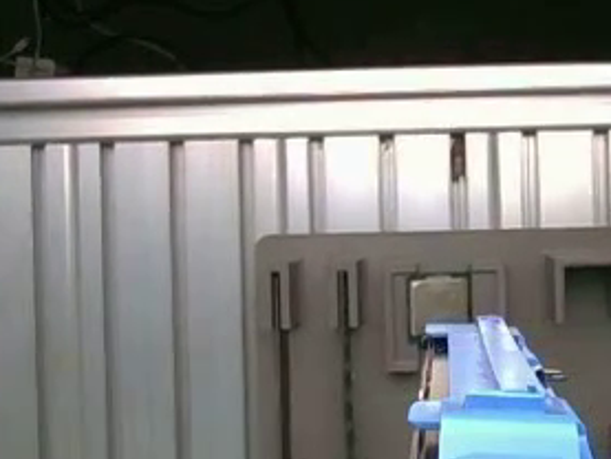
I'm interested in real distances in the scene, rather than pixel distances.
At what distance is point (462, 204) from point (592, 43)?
2.969 feet

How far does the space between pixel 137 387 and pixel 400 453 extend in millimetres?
155

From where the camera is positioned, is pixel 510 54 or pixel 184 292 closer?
pixel 184 292

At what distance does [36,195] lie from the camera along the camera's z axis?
20.71 inches

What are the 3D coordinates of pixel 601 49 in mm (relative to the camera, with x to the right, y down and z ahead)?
(447, -274, 1273)

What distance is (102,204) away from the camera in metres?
0.518

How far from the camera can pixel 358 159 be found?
49.3 cm

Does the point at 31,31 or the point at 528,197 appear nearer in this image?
the point at 528,197

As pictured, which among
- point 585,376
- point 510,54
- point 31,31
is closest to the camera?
point 585,376

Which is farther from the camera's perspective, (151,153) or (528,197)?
(151,153)

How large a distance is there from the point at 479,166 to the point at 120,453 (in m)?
0.262

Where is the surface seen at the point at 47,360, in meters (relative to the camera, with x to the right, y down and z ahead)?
(-0.145, 0.075, 0.526)

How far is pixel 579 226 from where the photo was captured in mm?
470

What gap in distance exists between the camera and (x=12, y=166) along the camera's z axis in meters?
0.527

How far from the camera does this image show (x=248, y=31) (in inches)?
53.64

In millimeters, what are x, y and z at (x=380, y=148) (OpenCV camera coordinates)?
(43, -45, 492)

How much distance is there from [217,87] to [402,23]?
871mm

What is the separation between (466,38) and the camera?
130.5cm

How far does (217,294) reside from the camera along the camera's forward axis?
0.507m

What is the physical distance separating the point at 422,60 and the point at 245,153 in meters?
0.867

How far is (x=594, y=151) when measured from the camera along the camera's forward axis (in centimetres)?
47.0

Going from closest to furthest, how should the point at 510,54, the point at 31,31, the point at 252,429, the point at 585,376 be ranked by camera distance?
the point at 585,376
the point at 252,429
the point at 510,54
the point at 31,31

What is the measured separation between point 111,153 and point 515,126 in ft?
0.754
